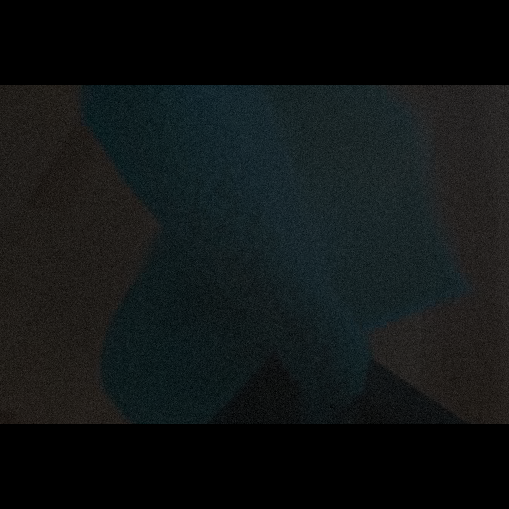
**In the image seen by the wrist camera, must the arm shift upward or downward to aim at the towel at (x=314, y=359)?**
Up.

